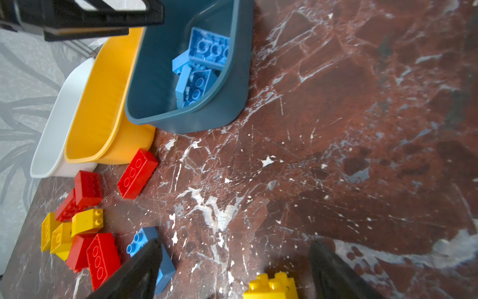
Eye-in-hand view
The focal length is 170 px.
Someone told to hand over the left one of the blue brick at x=208, y=51 and the cropped yellow brick at x=87, y=221, as seen in this photo, gives the blue brick at x=208, y=51. Was that wrong?
=> yes
An arrow drawn on the photo from the blue brick at x=208, y=51 to the cropped yellow brick at x=87, y=221 points which way horizontally, right or left?
=> left
